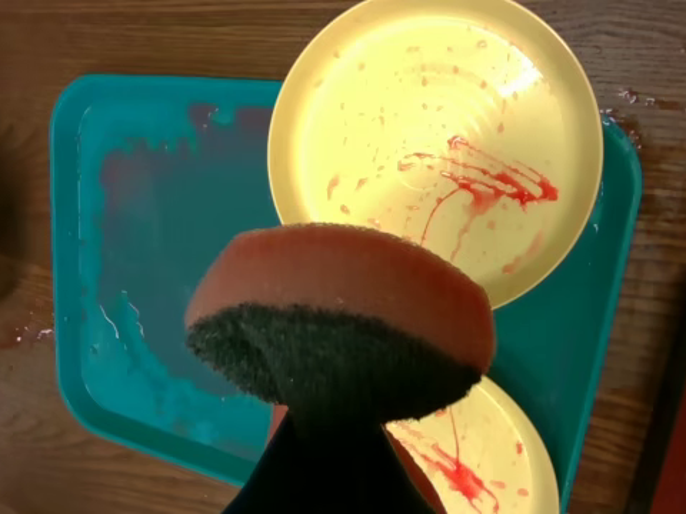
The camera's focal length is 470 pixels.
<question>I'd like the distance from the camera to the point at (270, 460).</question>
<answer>70 mm</answer>
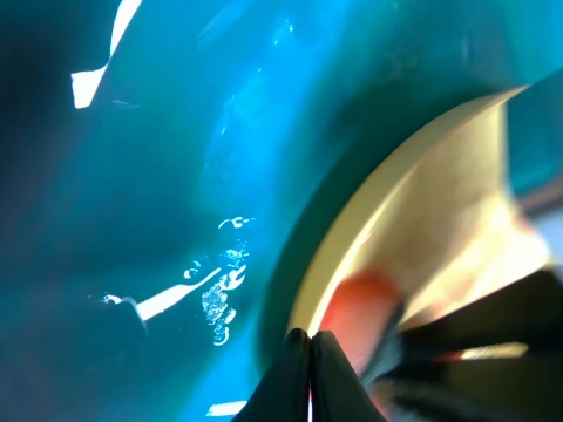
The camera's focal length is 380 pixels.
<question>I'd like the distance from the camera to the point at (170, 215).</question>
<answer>97 mm</answer>
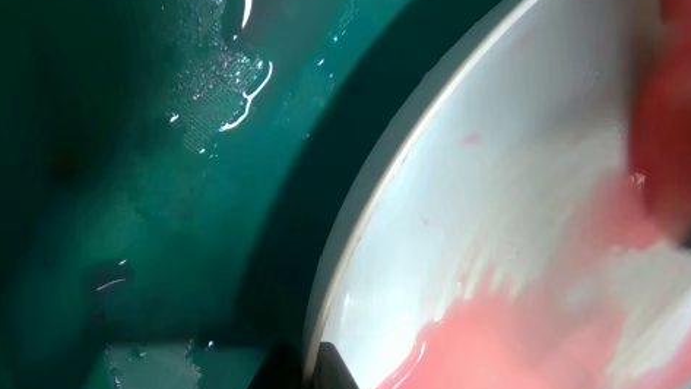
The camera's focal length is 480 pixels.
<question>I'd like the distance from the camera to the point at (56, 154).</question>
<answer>71 mm</answer>
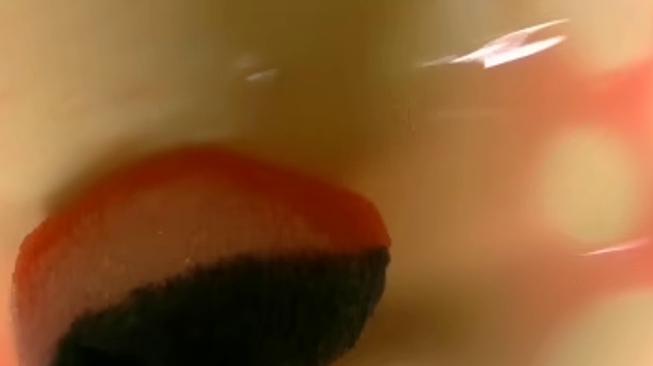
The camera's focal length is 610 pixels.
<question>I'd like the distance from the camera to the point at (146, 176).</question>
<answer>83 mm</answer>
